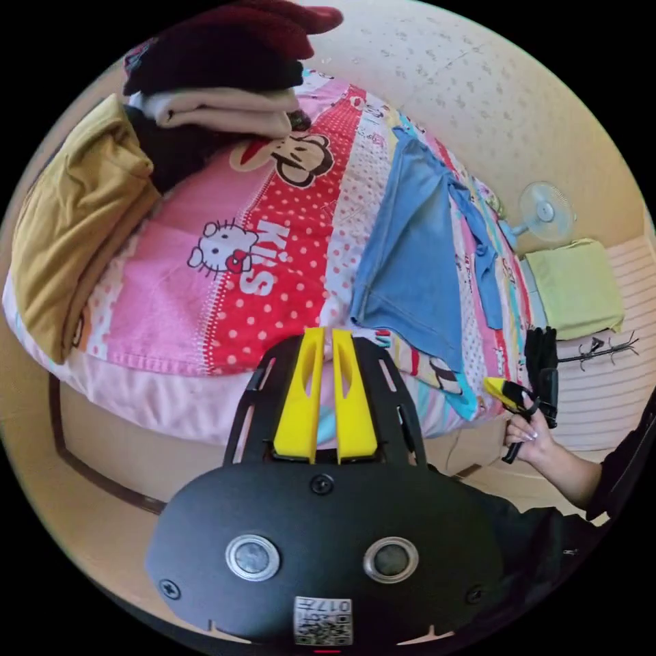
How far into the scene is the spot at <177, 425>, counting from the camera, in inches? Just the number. 5.8
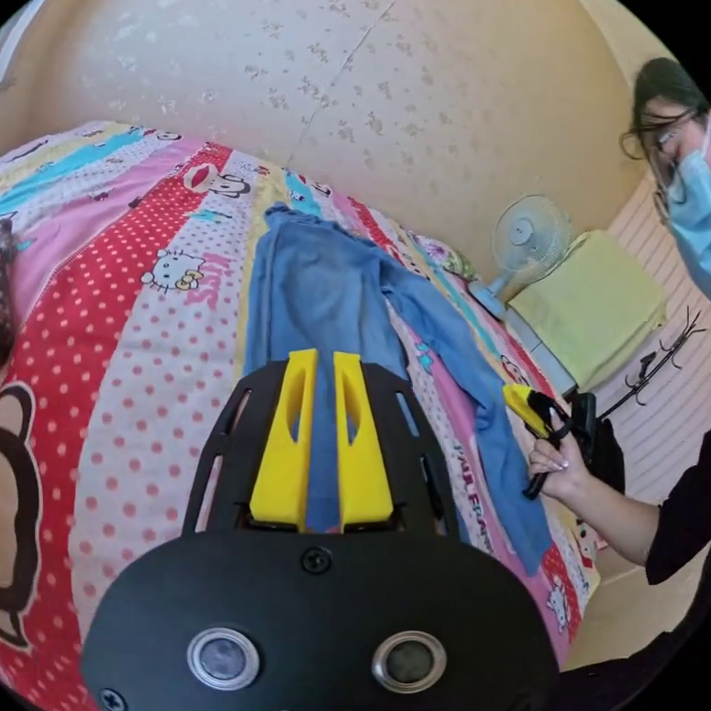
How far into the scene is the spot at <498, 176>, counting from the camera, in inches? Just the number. 44.7
